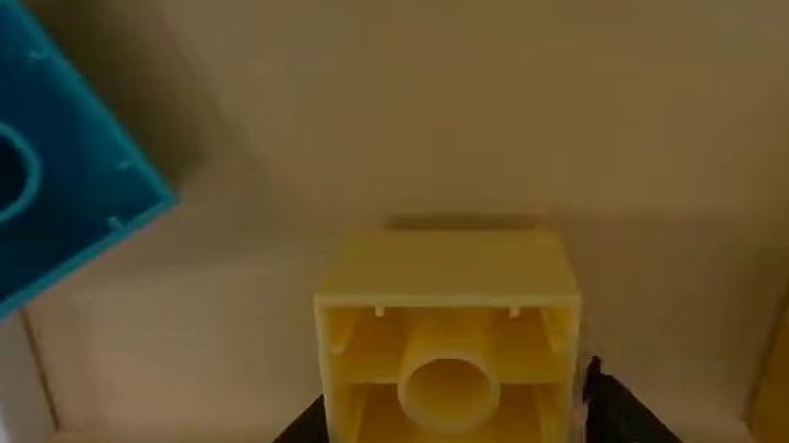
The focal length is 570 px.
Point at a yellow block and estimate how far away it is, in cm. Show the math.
Location: (448, 353)
Edge pixels: (323, 387), (571, 387)
Size in pixels = 571 − 323 = 248 px
True size ≈ 3.2 cm
Depth = focal length × true size / size in pixels = 570 × 3.2 / 248 = 7.4 cm
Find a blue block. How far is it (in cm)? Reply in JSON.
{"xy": [63, 163], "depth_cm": 7.2}
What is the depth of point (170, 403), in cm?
10.1
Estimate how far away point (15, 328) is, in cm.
9.2
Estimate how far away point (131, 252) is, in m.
0.09
